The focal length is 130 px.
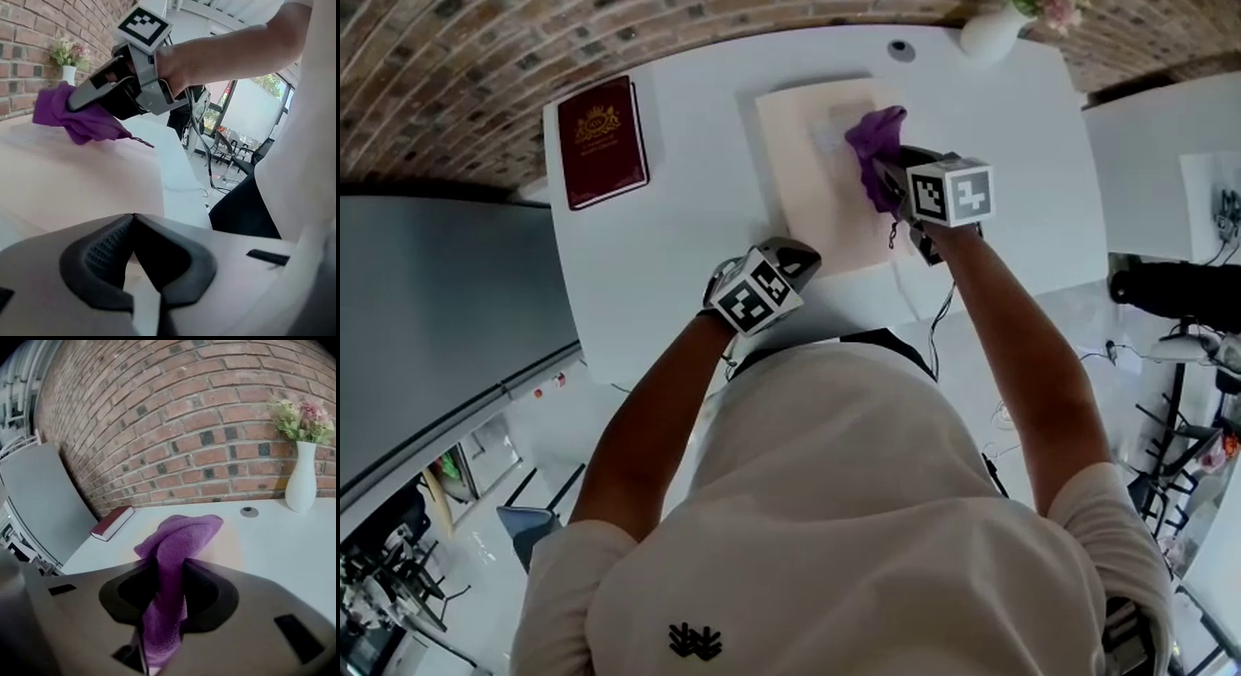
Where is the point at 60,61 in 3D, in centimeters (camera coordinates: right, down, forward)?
(-39.8, -42.1, 28.2)

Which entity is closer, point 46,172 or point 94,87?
point 94,87

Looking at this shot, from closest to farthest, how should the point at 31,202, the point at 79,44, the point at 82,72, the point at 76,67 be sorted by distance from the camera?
1. the point at 31,202
2. the point at 79,44
3. the point at 76,67
4. the point at 82,72

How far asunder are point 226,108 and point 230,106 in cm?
11.4

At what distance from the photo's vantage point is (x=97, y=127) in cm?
16.8

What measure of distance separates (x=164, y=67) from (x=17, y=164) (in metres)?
0.317

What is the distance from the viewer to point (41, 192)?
0.136 m

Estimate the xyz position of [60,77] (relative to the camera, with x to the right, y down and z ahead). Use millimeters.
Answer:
(-478, -421, 367)

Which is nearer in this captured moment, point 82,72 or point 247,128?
point 82,72

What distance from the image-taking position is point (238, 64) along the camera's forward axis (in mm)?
160

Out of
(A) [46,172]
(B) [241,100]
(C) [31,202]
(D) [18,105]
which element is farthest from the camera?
(B) [241,100]

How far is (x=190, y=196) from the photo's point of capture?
0.995 feet

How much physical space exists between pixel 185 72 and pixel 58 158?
0.293m

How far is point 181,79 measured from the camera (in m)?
0.171

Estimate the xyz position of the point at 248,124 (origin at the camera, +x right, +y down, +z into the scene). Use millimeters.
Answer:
(2113, -1042, 3088)

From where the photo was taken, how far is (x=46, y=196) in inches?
5.40

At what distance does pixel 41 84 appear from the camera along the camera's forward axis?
28.0 cm

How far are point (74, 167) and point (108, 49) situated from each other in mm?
1108

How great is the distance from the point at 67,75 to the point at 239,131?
12.151 feet

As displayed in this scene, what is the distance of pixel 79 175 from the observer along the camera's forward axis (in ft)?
0.664

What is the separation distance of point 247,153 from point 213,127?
1.023 m

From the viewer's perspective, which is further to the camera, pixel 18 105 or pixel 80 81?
pixel 80 81

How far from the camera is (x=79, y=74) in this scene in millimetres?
500
